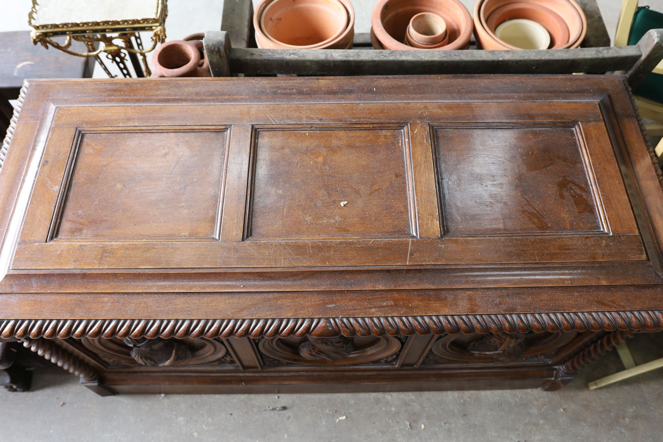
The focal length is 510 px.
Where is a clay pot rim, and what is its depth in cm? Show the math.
Position in the image: (528, 24)
Edges: (502, 22), (549, 36)
Size in the image = √((549 - 502)² + (36 - 22)²) = 49 px
Actual size ≈ 14.9 cm
Depth = focal length · actual size / size in the image = 510 · 14.9 / 49 = 155.1 cm
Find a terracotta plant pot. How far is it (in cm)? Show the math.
Position in the image: (180, 60)
Edges: (152, 60), (207, 60)
Size in the image = 207 - 152 = 55 px
Actual size ≈ 15.1 cm
Depth = focal length · actual size / size in the image = 510 · 15.1 / 55 = 140.0 cm
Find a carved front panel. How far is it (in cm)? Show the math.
Position in the image: (158, 352)
Edges: (83, 345), (232, 357)
Size in the image = √((232 - 83)² + (357 - 345)²) = 149 px
Actual size ≈ 40.1 cm
Depth = focal length · actual size / size in the image = 510 · 40.1 / 149 = 137.3 cm
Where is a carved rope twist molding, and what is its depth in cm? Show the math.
Position in the image: (61, 358)
Edges: (25, 338), (97, 378)
Size in the image = √((97 - 25)² + (378 - 338)²) = 82 px
Actual size ≈ 21.9 cm
Depth = focal length · actual size / size in the image = 510 · 21.9 / 82 = 136.2 cm
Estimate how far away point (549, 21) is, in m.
1.53
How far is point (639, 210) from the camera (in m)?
1.17
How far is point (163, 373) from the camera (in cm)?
152.4
